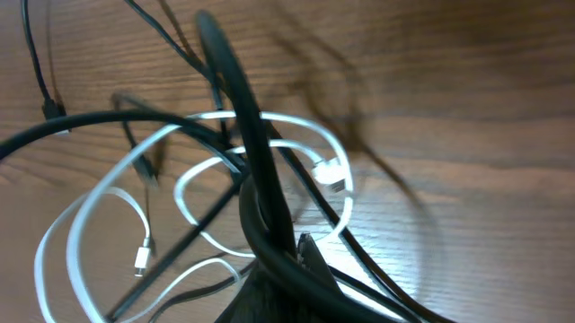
The camera sees the small plug at 328,171 at a depth of 7.7 inches.
To grasp the small plug at 328,171, the gripper must open about 0.7 inches.
